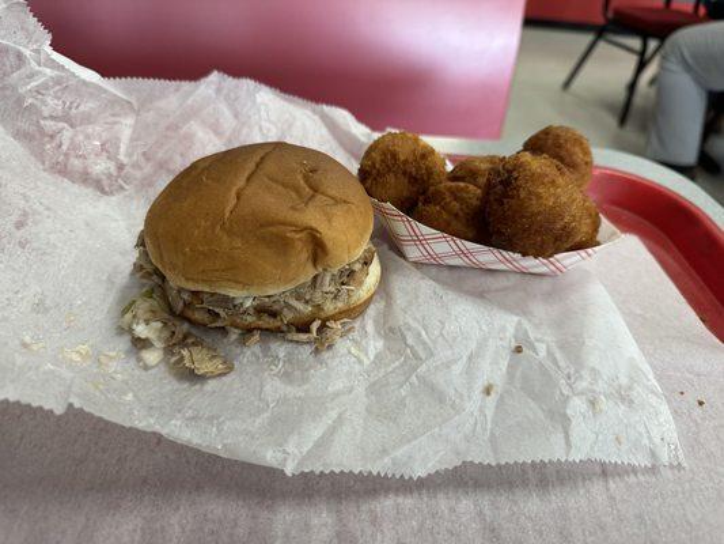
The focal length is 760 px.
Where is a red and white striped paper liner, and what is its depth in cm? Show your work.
Position in the image: (476, 253)
Endpoints: (391, 237), (617, 240)
Size in pixels = sqrt((617 - 391)^2 + (240 - 237)^2) = 226 px
Real size ≈ 11.7 cm
Distance = focal length * real size / size in pixels = 760 * 11.7 / 226 = 39.3 cm
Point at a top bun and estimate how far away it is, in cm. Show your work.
Position in the image: (258, 221)
Endpoints: (144, 237), (370, 204)
Size in pixels = sqrt((370 - 144)^2 + (237 - 204)^2) = 228 px
Real size ≈ 10.4 cm
Distance = focal length * real size / size in pixels = 760 * 10.4 / 228 = 34.7 cm
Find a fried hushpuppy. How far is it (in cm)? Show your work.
Position in the image: (537, 207)
Endpoints: (491, 185), (594, 234)
Size in pixels = sqrt((594 - 491)^2 + (234 - 185)^2) = 114 px
Real size ≈ 5.7 cm
Distance = focal length * real size / size in pixels = 760 * 5.7 / 114 = 38.0 cm
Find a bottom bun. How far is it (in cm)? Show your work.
Position in the image: (302, 317)
Endpoints: (186, 318), (374, 294)
Size in pixels = sqrt((374 - 186)^2 + (318 - 294)^2) = 190 px
Real size ≈ 9.1 cm
Distance = focal length * real size / size in pixels = 760 * 9.1 / 190 = 36.4 cm
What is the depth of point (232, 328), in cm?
36.3
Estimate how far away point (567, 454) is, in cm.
32.8
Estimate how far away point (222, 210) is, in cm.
34.2
